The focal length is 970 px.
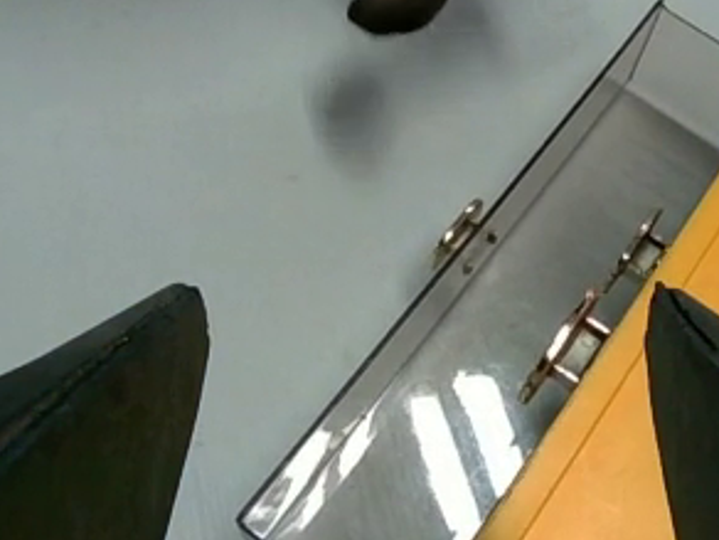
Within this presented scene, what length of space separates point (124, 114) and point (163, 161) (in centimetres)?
3.7

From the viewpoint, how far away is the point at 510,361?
0.473m

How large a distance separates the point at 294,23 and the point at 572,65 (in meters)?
0.164

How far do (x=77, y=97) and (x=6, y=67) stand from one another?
4.4 cm

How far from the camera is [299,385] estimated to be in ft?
1.533

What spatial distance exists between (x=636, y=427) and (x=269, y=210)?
31.0cm

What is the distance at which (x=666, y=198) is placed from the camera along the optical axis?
1.683 feet

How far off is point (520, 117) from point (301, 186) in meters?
0.129

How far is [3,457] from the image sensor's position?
0.089 m

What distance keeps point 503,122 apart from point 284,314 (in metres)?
0.164

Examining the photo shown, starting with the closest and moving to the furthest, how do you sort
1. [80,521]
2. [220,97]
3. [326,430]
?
1. [80,521]
2. [326,430]
3. [220,97]

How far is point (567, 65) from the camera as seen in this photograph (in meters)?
0.549

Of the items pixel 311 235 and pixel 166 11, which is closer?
pixel 311 235

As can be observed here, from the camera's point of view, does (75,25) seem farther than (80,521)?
Yes

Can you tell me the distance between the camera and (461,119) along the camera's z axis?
0.532m

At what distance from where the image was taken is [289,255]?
49.5 centimetres

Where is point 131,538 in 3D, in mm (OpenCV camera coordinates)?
(-27, 32, 122)

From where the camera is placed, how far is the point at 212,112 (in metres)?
0.530

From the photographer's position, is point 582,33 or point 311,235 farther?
point 582,33

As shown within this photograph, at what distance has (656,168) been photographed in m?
0.521

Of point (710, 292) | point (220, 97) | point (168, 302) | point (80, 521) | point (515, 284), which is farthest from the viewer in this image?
point (220, 97)

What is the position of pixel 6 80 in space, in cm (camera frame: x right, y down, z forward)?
(-18.9, -10.3, 53.5)

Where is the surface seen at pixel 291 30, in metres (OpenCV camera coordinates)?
(-0.038, -0.138, 0.554)
